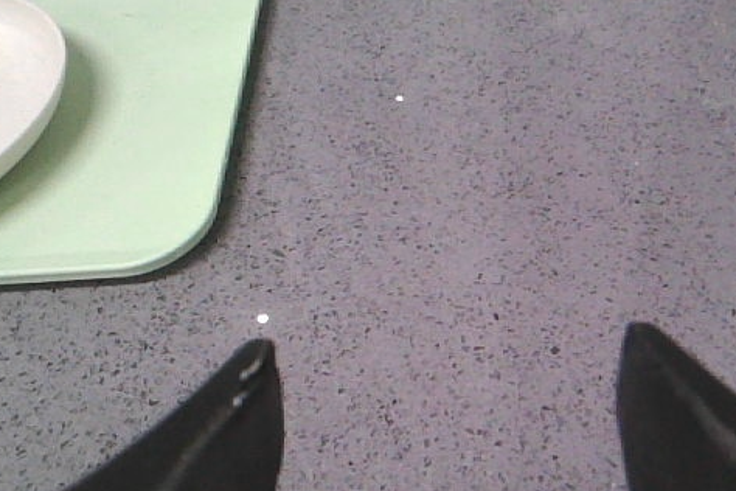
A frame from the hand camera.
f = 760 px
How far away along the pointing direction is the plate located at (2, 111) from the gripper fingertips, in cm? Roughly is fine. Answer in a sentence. For the fingertips to be even with the plate located at (2, 111), the arm must advance 28 cm.
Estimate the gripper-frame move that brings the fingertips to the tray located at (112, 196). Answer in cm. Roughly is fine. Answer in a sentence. The hand-frame displacement from the fingertips to the tray located at (112, 196) is 16 cm to the left, 6 cm down and 23 cm forward.
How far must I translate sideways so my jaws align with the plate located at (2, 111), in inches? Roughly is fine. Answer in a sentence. For the fingers to line up with the plate located at (2, 111), the hand should shift 9 in to the left.
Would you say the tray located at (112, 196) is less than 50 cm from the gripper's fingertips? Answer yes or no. yes
